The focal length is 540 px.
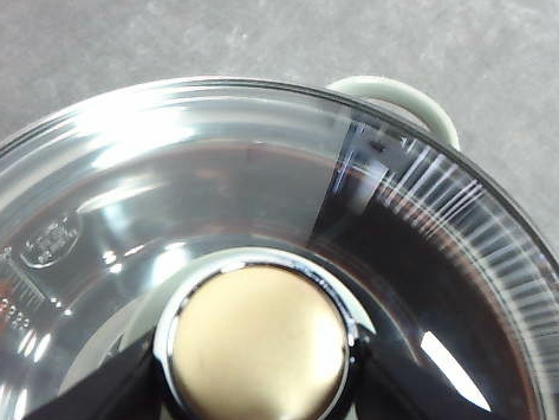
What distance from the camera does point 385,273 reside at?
0.233m

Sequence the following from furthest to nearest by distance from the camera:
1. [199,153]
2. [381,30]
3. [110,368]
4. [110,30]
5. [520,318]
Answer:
[381,30]
[110,30]
[199,153]
[520,318]
[110,368]

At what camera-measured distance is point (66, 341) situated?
21.1cm

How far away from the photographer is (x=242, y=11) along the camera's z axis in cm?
42.9

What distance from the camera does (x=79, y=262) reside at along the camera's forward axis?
210 mm

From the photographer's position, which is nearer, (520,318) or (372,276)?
(520,318)

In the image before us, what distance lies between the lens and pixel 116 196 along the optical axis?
8.38 inches

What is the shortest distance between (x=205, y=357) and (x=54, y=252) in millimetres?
122

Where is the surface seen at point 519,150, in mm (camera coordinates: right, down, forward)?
(170, -42, 394)

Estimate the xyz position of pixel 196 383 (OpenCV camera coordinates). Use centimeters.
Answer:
(-1.6, 3.4, 10.4)

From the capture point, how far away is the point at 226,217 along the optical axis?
9.07 inches

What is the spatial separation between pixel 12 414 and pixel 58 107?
0.236 metres

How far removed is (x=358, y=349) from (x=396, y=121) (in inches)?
4.81

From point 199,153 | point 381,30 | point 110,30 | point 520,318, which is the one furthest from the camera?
point 381,30

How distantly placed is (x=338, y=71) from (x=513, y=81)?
0.441 feet

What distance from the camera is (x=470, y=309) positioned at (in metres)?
0.211

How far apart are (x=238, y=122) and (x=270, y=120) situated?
13 millimetres

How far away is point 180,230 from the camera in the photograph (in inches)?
8.89

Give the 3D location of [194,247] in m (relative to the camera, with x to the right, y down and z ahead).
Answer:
(-0.036, 0.016, 0.228)

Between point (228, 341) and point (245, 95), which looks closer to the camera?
point (228, 341)

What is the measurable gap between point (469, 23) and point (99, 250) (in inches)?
14.35

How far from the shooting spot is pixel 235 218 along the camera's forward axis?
9.10 inches

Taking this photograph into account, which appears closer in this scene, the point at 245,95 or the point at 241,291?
the point at 241,291
